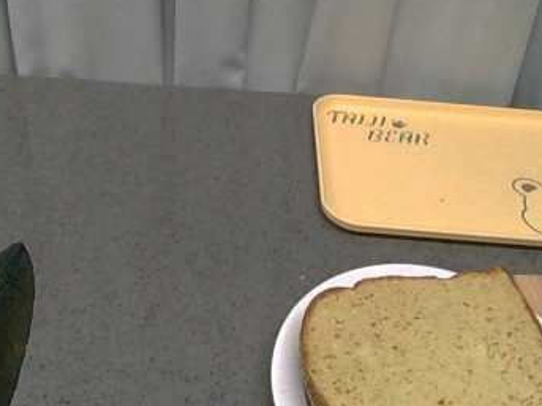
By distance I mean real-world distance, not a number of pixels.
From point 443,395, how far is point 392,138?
0.376m

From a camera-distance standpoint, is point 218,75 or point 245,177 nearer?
point 245,177

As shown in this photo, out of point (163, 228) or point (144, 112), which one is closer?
point (163, 228)

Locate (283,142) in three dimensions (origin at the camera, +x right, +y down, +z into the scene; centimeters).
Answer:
(1.3, -6.3, 65.4)

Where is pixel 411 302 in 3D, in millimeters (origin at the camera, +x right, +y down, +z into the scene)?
(85, 60, 397)

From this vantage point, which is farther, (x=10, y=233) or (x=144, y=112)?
(x=144, y=112)

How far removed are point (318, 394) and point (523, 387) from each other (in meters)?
0.110

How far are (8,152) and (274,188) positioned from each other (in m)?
0.259

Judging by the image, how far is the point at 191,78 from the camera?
720 mm

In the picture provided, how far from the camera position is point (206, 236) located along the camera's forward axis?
20.78 inches

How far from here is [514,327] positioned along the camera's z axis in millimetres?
383

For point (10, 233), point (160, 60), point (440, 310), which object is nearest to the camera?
point (440, 310)

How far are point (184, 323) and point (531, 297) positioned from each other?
0.261m

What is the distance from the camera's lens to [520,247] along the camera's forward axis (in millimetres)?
562

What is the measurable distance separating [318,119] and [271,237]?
0.657ft

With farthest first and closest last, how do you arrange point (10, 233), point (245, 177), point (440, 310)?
point (245, 177) → point (10, 233) → point (440, 310)

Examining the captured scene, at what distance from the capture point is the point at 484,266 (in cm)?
53.5

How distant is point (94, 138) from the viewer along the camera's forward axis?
0.629 meters

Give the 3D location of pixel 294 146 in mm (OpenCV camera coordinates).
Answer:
(24, -59, 651)

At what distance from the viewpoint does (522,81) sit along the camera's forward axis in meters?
0.769

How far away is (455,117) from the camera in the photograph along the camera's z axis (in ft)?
2.390

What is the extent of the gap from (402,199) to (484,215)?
0.074m

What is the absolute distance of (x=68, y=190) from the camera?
0.558 meters
